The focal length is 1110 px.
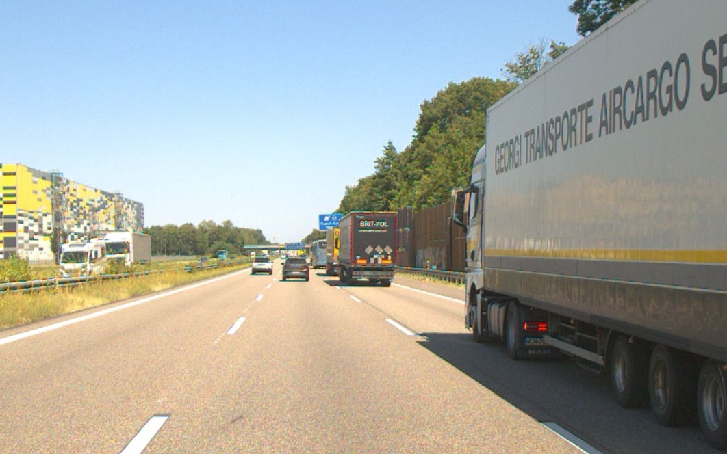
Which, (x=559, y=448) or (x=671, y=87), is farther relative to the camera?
(x=671, y=87)

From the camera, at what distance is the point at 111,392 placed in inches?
478

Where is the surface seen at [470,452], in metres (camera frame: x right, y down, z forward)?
(0.85, 1.70, 8.74)

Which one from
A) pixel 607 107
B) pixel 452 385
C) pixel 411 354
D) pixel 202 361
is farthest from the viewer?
pixel 411 354

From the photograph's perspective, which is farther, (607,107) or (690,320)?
(607,107)

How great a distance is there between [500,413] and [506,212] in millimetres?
7332

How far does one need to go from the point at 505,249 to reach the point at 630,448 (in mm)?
8998

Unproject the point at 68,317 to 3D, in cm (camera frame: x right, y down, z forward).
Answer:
(-726, 212, 2685)

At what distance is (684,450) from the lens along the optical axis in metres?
8.94

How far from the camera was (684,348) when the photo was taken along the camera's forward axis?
36.0 feet

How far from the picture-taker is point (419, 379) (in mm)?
13895

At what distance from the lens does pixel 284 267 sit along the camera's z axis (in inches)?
2802

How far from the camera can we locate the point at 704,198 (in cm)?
948

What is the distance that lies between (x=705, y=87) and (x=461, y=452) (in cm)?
359

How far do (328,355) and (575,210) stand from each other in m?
5.03

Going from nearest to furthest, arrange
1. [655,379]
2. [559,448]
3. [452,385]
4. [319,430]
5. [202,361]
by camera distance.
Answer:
[559,448] → [319,430] → [655,379] → [452,385] → [202,361]

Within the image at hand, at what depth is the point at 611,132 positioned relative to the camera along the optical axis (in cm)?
1222

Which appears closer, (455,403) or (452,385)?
(455,403)

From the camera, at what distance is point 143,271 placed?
51.7m

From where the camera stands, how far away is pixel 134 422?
9.98 meters

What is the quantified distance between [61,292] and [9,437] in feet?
85.5

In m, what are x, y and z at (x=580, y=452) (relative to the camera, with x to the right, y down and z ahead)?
(1.70, 1.70, 8.75)

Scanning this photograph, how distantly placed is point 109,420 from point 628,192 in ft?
18.6
